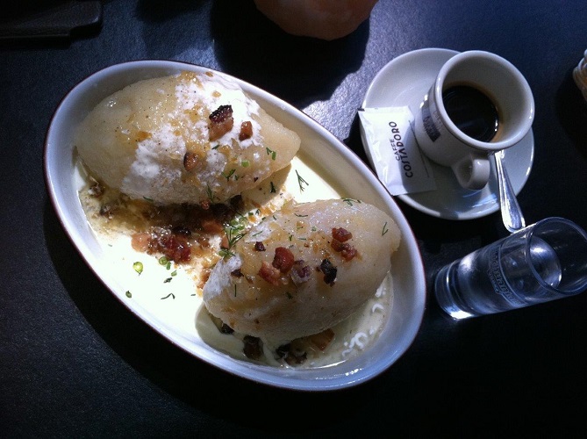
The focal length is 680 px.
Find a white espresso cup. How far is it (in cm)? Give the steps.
Location: (474, 115)
Edges: (447, 166), (502, 59)
Size in the image = √((502 - 447)² + (166 - 59)²) = 120 px
Physical size ≈ 7.8 cm
Distance from the camera = focal length · physical size / size in the image = 680 · 7.8 / 120 = 44.2 cm
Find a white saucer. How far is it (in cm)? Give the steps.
Location: (448, 192)
Edges: (390, 61), (490, 212)
Size in the image = √((490 - 390)² + (212 - 61)²) = 181 px
Physical size ≈ 12.6 cm
Distance from the camera = focal length · physical size / size in the image = 680 · 12.6 / 181 = 47.3 cm
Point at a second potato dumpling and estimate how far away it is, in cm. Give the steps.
Location: (302, 269)
Edges: (211, 312), (397, 226)
Size in the image = √((397 - 211)² + (312 - 226)²) = 205 px
Physical size ≈ 11.9 cm
Distance from the camera = focal length · physical size / size in the image = 680 · 11.9 / 205 = 39.5 cm
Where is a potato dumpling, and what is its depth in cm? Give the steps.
Location: (183, 140)
Edges: (75, 139), (299, 142)
Size in the image = √((299 - 75)² + (142 - 139)²) = 224 px
Physical size ≈ 13.5 cm
Distance from the camera = focal length · physical size / size in the image = 680 · 13.5 / 224 = 41.0 cm
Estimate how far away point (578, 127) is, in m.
0.52
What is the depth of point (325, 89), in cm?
48.7
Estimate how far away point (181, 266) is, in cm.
42.0
